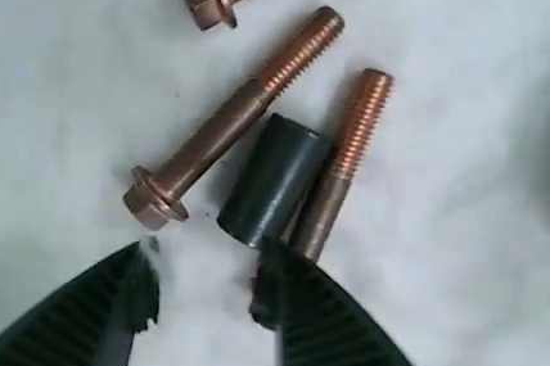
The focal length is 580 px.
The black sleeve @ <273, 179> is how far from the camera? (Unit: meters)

Approximately 0.150 meters.

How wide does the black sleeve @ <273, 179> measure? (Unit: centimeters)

I'd estimate 1.8 centimeters.

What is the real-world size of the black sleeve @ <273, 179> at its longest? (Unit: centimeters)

I'd guess 3.5 centimeters.

